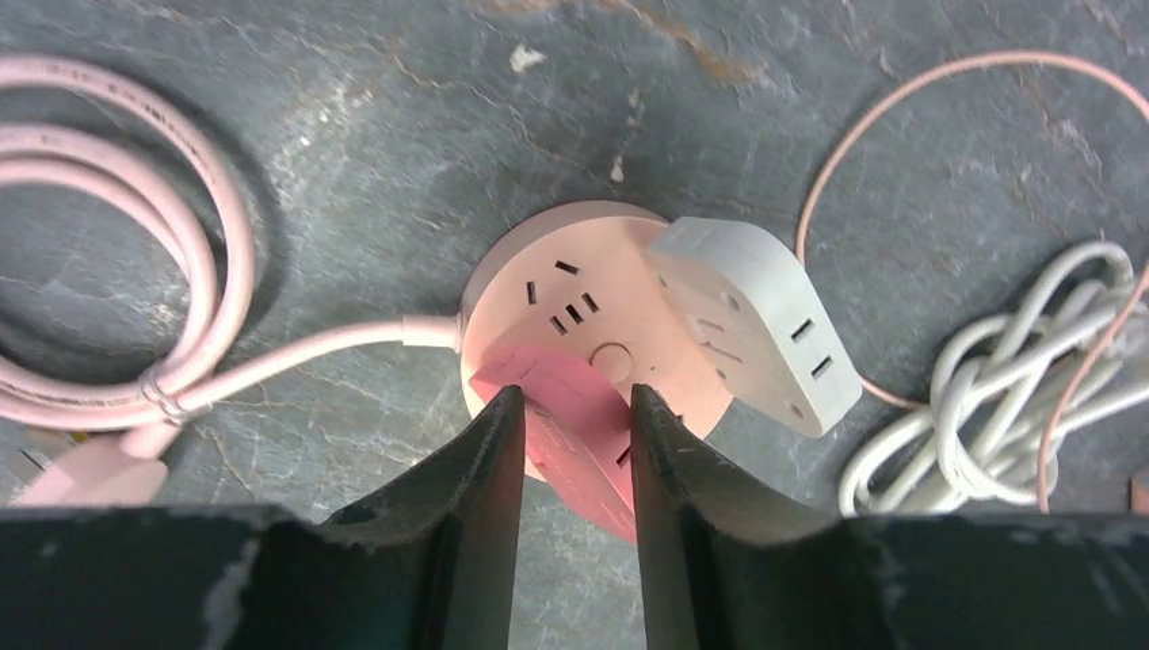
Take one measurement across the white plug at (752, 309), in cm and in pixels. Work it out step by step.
True size ≈ 6.2 cm
Endpoints: (688, 217), (833, 425)
Size in the image = √((833 − 688)² + (425 − 217)²) = 254 px
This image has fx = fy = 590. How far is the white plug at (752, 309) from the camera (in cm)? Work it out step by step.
Depth = focal length × true size / size in the image = 590 × 6.2 / 254 = 14.4 cm
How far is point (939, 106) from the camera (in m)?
0.22
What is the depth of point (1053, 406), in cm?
25.6
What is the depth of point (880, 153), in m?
0.23
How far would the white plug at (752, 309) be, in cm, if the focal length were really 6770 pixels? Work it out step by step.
Depth = focal length × true size / size in the image = 6770 × 6.2 / 254 = 165.3 cm
